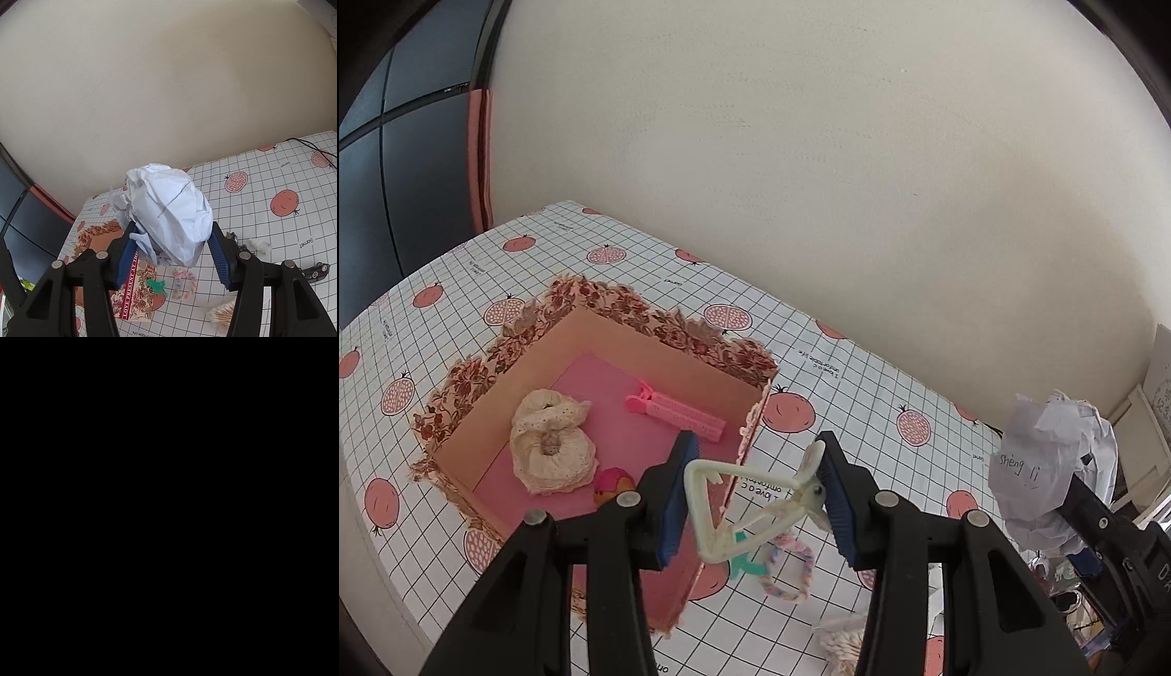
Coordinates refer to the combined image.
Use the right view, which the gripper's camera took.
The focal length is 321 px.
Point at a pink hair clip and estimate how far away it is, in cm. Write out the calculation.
Position in the image: (677, 411)
Endpoints: (632, 395), (722, 436)
Size in the image = sqrt((722 - 632)^2 + (436 - 395)^2) = 99 px
Real size ≈ 10.0 cm
Distance = focal length * real size / size in the image = 321 * 10.0 / 99 = 32.4 cm
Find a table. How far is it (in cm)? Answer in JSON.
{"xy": [662, 290], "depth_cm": 48.1}
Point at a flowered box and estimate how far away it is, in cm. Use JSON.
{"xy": [631, 317], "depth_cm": 29.7}
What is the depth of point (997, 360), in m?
0.46
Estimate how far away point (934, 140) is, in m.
0.34
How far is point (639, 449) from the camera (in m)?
0.30
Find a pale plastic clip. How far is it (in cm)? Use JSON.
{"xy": [750, 499], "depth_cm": 29.6}
